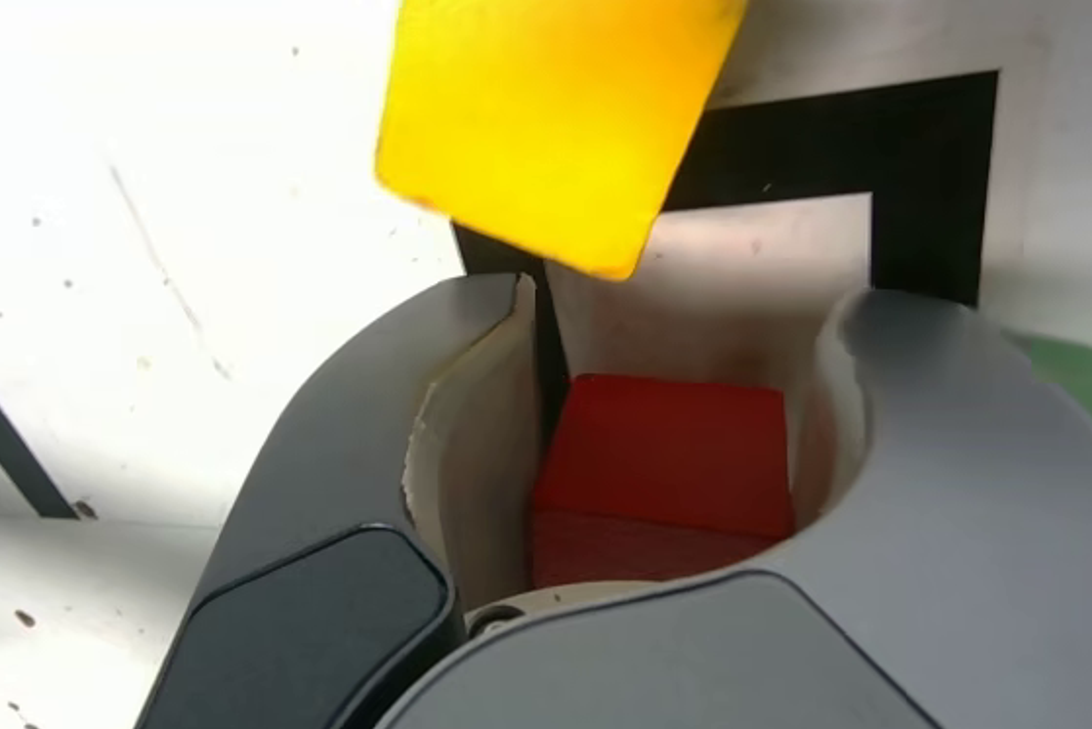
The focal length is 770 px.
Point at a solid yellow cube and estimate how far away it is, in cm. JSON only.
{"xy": [551, 79], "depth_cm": 9.4}
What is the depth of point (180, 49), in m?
0.152
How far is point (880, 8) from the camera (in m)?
0.116
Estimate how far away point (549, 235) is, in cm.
10.6
